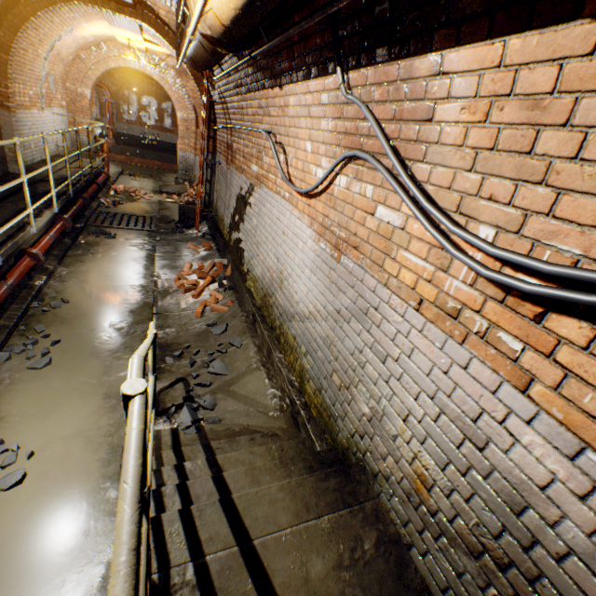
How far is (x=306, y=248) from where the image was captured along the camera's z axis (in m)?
3.00

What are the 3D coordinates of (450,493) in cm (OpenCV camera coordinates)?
(77, 99, 152)

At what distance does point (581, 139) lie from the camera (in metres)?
0.96

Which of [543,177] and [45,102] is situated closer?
[543,177]

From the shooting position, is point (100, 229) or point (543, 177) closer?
point (543, 177)

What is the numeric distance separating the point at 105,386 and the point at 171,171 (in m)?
25.1

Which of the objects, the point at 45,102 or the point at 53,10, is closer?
the point at 53,10

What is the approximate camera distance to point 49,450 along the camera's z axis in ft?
9.14

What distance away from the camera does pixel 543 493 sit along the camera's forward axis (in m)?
1.14

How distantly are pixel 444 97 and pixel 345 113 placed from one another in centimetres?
94

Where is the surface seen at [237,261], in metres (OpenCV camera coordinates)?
(-1.14, -0.70, 5.64)

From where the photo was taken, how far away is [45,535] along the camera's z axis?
2.25 m

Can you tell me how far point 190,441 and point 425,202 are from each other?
269cm

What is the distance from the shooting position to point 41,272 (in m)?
5.16

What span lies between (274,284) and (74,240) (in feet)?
18.0

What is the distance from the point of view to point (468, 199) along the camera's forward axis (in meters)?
1.36

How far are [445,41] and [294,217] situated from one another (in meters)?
2.09

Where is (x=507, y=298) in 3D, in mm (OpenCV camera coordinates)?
(868, 2, 1237)

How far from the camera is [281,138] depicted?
3473 millimetres

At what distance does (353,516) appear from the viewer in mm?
1890

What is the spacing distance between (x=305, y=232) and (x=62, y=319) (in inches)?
155

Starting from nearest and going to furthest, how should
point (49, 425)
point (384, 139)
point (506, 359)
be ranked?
point (506, 359), point (384, 139), point (49, 425)

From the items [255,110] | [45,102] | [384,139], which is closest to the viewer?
[384,139]
